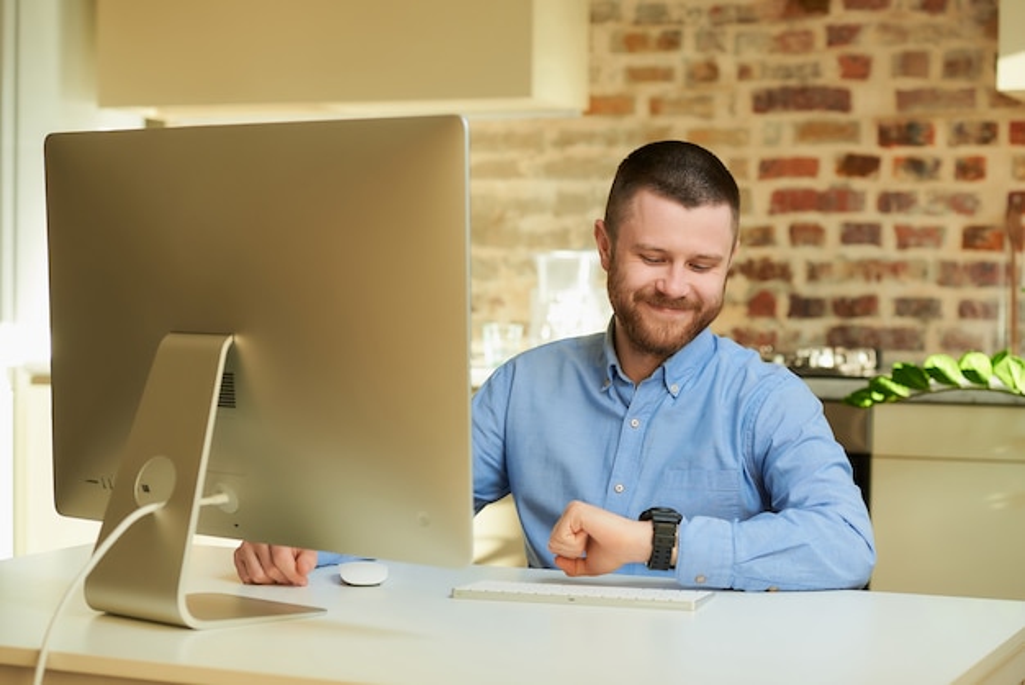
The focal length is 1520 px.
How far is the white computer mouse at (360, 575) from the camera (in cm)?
186.4
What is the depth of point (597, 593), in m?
1.744
